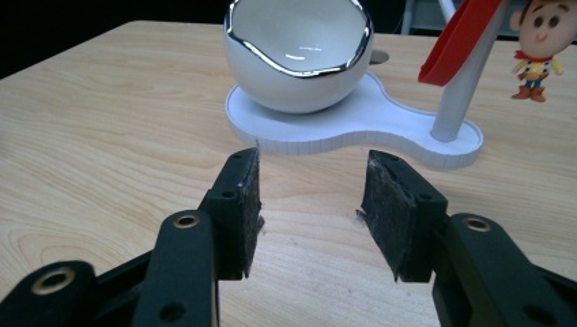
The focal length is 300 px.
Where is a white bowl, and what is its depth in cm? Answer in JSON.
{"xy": [300, 42], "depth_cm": 31.4}
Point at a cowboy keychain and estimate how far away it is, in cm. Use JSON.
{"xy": [543, 23], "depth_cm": 15.0}
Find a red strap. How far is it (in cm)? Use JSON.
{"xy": [462, 33], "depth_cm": 16.4}
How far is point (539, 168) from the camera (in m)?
0.227
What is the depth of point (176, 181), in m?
0.257
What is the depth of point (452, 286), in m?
0.068
